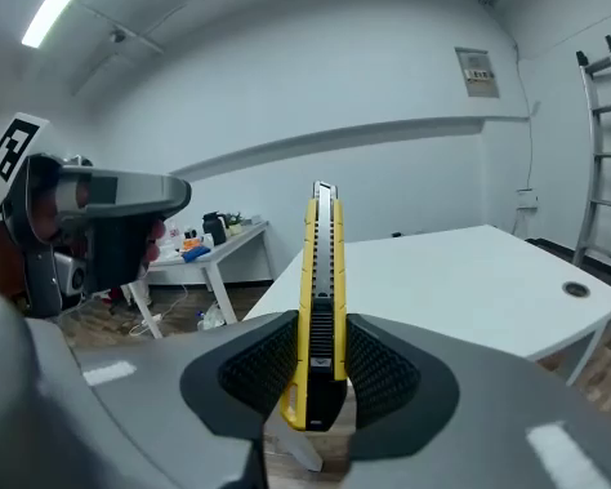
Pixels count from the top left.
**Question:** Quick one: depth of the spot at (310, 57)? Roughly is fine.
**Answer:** About 135cm.

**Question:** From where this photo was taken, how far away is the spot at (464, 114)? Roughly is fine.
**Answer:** About 124cm.

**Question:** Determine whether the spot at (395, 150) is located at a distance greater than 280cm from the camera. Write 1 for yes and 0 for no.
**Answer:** 0

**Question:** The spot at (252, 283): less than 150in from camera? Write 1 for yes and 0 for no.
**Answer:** 1

